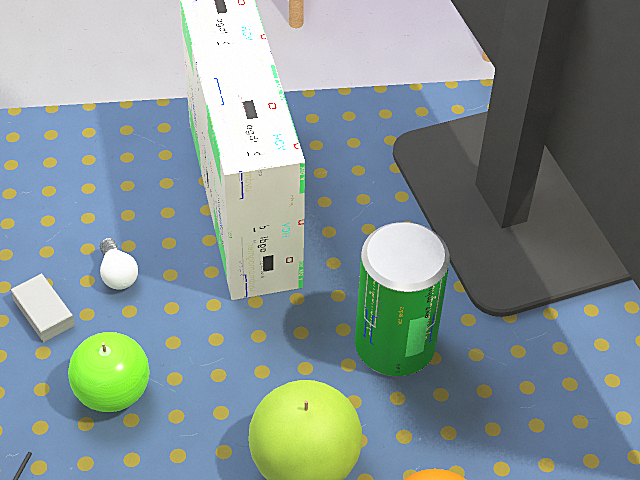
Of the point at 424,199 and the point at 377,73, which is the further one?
the point at 377,73

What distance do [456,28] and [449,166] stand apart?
1357mm

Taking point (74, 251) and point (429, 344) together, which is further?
point (74, 251)

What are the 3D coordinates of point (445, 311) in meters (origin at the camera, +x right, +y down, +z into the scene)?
(0.105, 0.060, 1.052)

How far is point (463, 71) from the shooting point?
2.371m

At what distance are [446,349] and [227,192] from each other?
0.750 feet

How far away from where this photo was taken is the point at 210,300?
105.5 centimetres

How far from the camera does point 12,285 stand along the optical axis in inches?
41.74

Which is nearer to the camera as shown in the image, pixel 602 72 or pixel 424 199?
pixel 602 72

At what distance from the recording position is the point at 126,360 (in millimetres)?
952

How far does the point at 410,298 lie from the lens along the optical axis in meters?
0.924

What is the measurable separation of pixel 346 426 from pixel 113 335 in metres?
0.198

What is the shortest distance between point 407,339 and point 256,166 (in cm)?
17.7

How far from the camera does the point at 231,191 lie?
0.949m

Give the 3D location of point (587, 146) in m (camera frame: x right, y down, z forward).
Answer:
(0.204, -0.071, 0.959)

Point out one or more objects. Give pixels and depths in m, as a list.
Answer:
- block (42, 307): 1.027 m
- bulb (117, 266): 1.038 m

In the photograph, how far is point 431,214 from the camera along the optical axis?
1.106 m

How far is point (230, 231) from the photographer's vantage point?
38.76 inches
